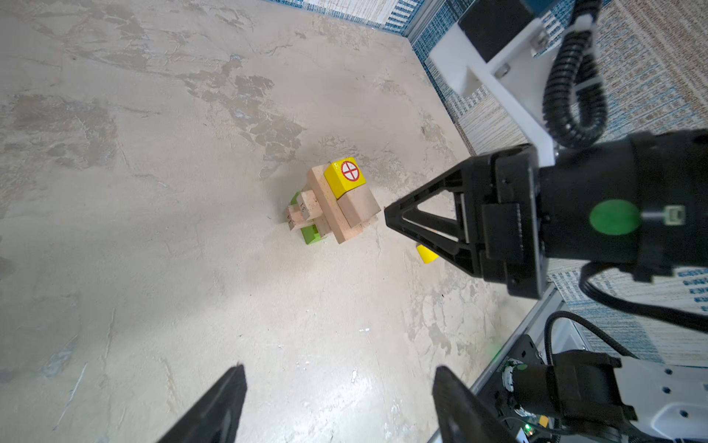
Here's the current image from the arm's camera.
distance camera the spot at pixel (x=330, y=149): Approx. 40.9 centimeters.
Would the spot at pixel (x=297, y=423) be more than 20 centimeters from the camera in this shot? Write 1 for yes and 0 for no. 1
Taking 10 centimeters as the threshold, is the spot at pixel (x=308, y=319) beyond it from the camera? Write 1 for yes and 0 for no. 1
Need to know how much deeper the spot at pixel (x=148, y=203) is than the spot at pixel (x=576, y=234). Approx. 13.9 centimeters.
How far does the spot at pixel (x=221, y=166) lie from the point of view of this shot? Approx. 31.1 centimeters.
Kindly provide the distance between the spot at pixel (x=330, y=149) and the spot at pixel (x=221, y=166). Approx. 17.0 centimeters.
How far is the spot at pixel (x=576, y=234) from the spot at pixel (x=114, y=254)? Approx. 34.4 centimeters.
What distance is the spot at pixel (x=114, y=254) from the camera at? Approx. 23.1 centimeters.
